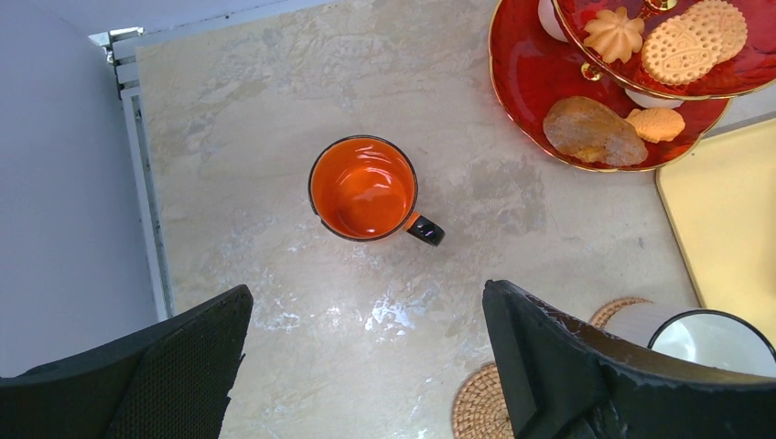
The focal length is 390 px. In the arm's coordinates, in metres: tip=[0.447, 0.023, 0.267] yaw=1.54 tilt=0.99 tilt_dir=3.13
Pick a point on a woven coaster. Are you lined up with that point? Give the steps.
Woven coaster: at (480, 415)
Spot straight below the gripper: (394, 287)
Gap right in the picture: about 0.082 m
Gap up in the picture: about -0.122 m
Picture right, in the arm's axes = (cos(yaw), sin(yaw)) = (cos(1.54), sin(1.54)) = (0.031, 1.000)
Picture up, in the arm's axes = (-sin(yaw), cos(yaw)) = (-1.000, 0.031)
Move = gap right * picture right + gap up * picture up = 0.082 * (0.031, 1.000) + (-0.122) * (-1.000, 0.031) = (0.125, 0.078) m
New position = tip + move = (0.447, 0.023) + (0.125, 0.078) = (0.572, 0.101) m
Length of the move = sqrt(0.125^2 + 0.078^2) = 0.147 m
Lined up (within 0.02 m)? 0.147 >= 0.02, so no
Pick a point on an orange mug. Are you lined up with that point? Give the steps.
Orange mug: at (362, 185)
Spot straight below the gripper: (394, 287)
Gap right in the picture: about -0.032 m
Gap up in the picture: about 0.103 m
Picture right, in the arm's axes = (cos(yaw), sin(yaw)) = (cos(1.54), sin(1.54)) = (0.031, 1.000)
Picture up, in the arm's axes = (-sin(yaw), cos(yaw)) = (-1.000, 0.031)
Move = gap right * picture right + gap up * picture up = -0.032 * (0.031, 1.000) + 0.103 * (-1.000, 0.031) = (-0.104, -0.029) m
New position = tip + move = (0.447, 0.023) + (-0.104, -0.029) = (0.343, -0.006) m
Length of the move = sqrt((-0.104)^2 + (-0.029)^2) = 0.108 m
Lined up (within 0.02 m)? 0.108 >= 0.02, so no
